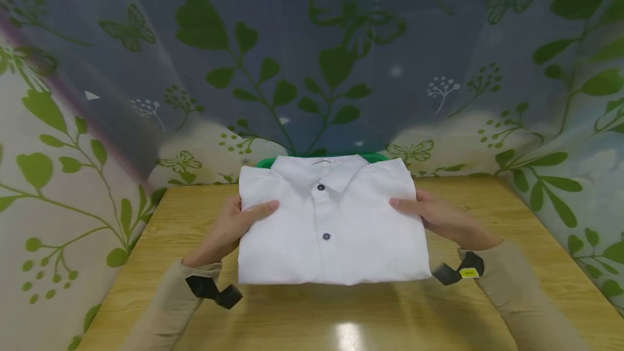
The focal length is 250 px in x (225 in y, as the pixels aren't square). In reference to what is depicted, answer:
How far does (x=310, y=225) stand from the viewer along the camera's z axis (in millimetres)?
394

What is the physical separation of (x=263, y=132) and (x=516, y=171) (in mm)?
682

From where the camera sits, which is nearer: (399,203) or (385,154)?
(399,203)

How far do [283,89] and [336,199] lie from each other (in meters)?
0.27

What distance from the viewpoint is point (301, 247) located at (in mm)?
379

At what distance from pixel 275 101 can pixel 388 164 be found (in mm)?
272

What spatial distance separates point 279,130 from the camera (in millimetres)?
595

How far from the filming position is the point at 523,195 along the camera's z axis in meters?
0.64

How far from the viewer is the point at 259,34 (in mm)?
416

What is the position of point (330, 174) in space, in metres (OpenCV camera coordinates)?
(0.032, -0.002, 0.417)

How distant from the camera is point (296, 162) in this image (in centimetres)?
44.9

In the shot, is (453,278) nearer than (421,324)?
Yes

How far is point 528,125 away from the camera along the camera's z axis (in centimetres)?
54.2

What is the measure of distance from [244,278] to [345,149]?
42.5 cm

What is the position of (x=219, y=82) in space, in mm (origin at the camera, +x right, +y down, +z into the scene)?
(-176, -196, 469)

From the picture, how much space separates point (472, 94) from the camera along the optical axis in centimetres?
49.2

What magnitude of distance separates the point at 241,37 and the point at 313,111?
7.83 inches

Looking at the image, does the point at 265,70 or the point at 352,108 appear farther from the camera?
the point at 352,108

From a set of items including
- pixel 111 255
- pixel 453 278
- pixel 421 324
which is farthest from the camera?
pixel 111 255

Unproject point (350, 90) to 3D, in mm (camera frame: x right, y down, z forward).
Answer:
(78, -192, 504)

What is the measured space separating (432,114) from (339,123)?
204mm

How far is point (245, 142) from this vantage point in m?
0.61

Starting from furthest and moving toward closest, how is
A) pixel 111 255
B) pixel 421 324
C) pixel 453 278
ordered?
pixel 111 255 → pixel 421 324 → pixel 453 278
